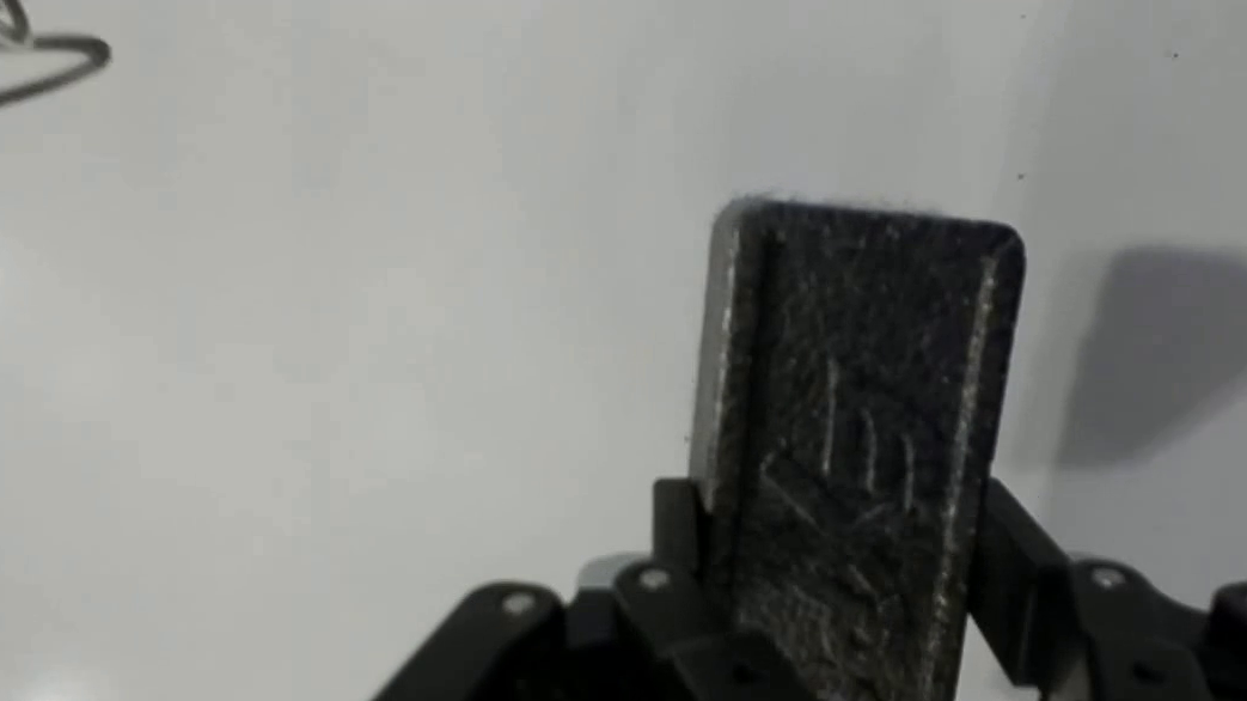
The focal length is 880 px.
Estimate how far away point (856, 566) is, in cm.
15.6
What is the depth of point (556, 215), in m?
0.229
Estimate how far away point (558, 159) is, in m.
0.227
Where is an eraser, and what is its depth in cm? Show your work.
Position in the image: (865, 358)
Edges: (692, 446), (985, 478)
Size in the image = √((985 − 692)² + (478 − 446)²) = 295 px
True size ≈ 5.1 cm
Depth = focal length × true size / size in the image = 880 × 5.1 / 295 = 15.2 cm
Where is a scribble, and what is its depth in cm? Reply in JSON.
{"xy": [12, 96], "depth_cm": 21.4}
